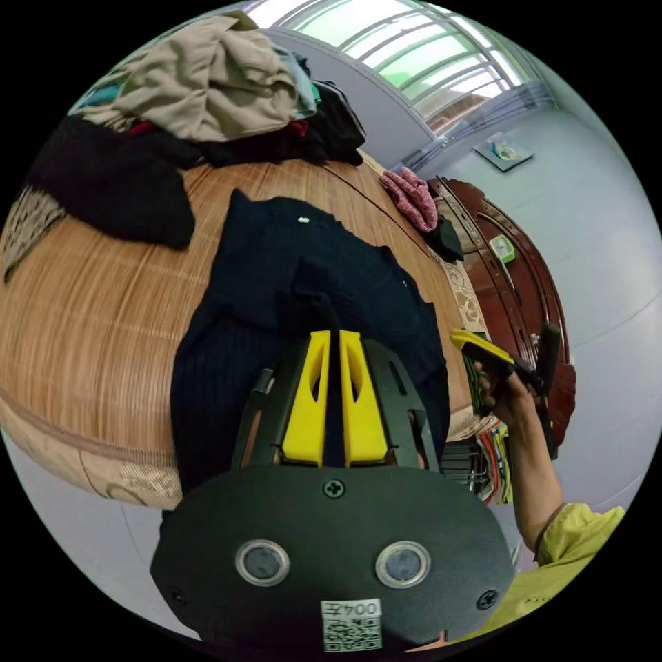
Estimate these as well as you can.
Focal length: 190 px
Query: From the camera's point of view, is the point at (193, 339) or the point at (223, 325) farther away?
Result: point at (223, 325)
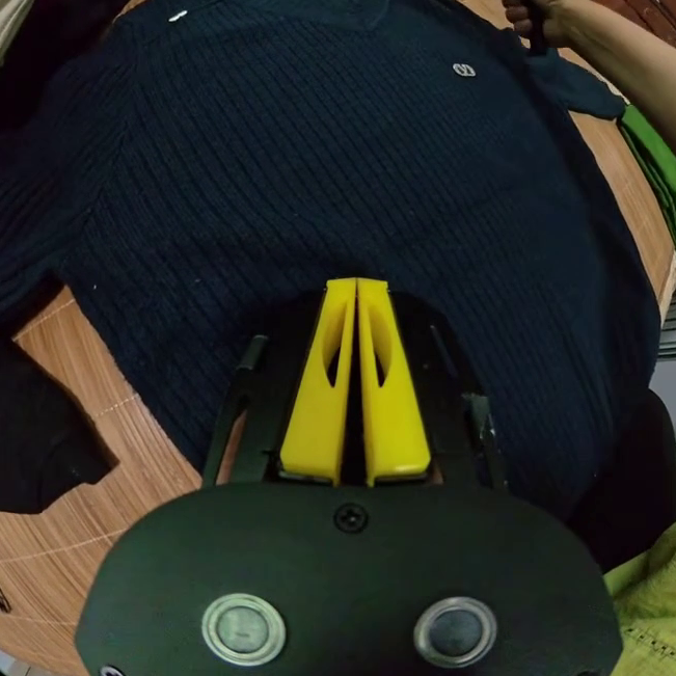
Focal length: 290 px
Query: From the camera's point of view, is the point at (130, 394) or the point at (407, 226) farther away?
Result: point at (407, 226)
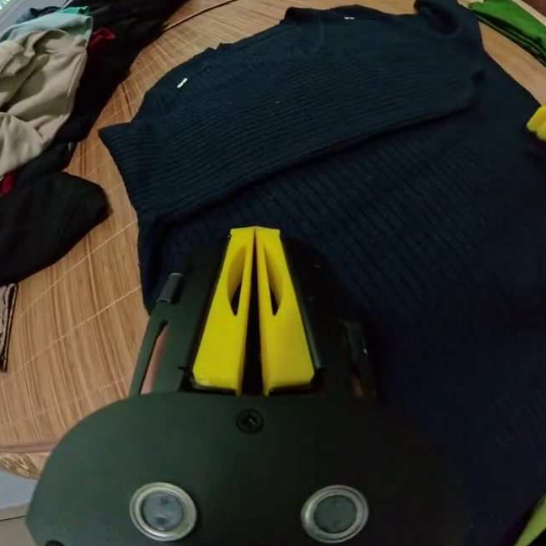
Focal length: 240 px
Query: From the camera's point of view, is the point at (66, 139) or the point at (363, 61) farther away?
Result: point at (66, 139)
